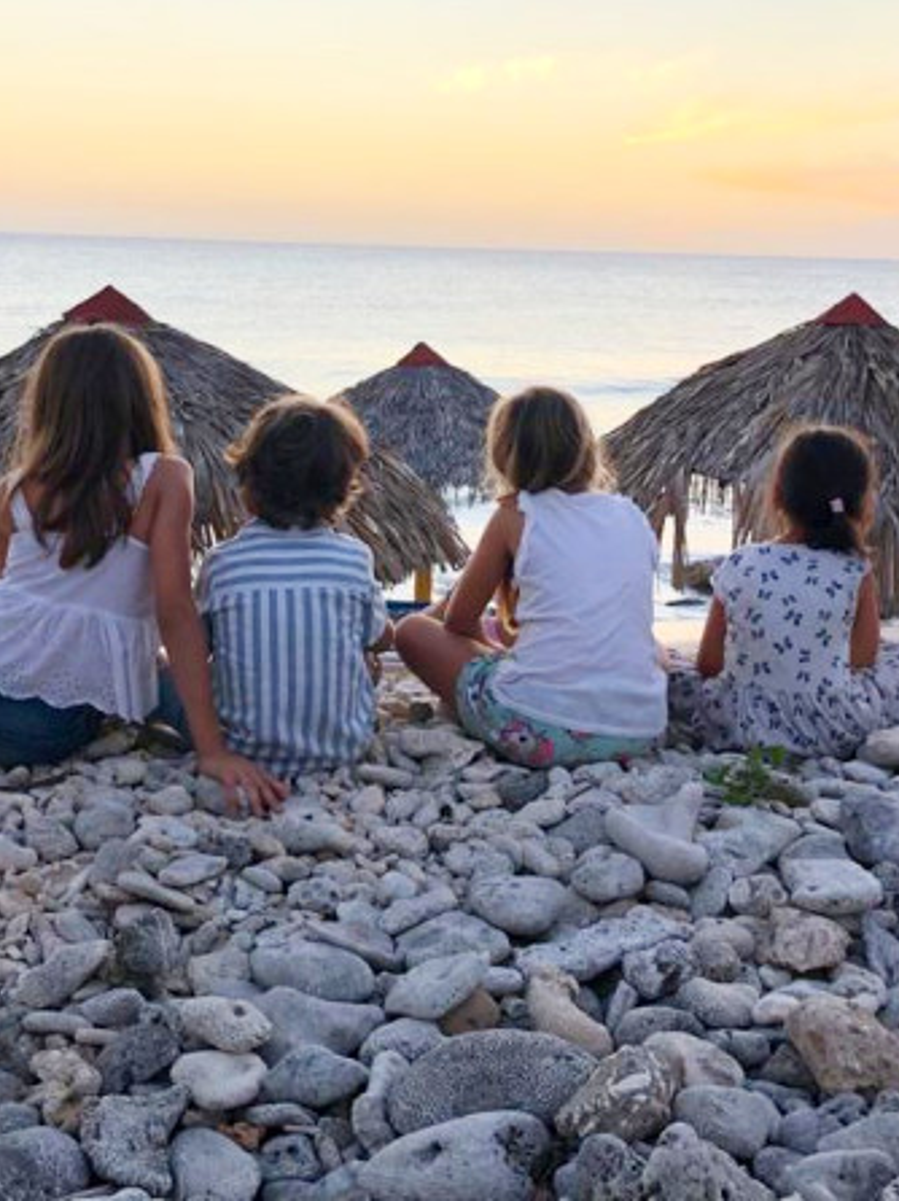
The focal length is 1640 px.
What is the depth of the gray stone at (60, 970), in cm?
326.0
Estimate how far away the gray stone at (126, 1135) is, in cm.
287.9
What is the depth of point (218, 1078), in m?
3.004
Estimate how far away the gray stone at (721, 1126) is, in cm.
285.4
